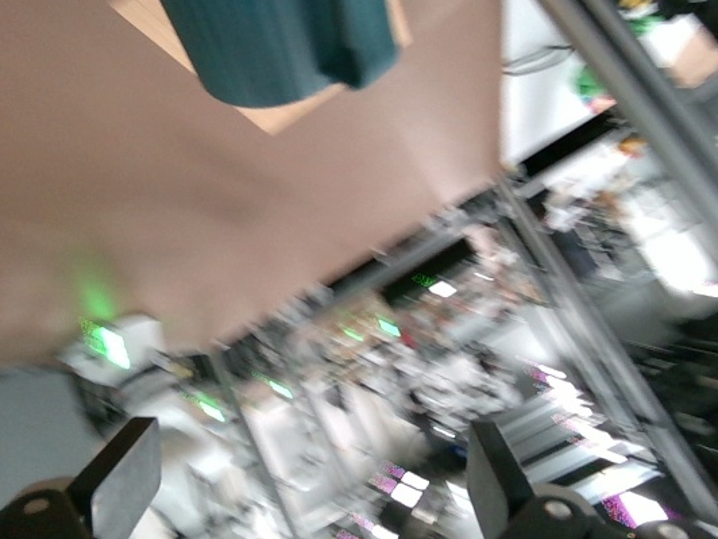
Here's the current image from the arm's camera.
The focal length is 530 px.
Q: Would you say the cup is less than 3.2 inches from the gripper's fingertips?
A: no
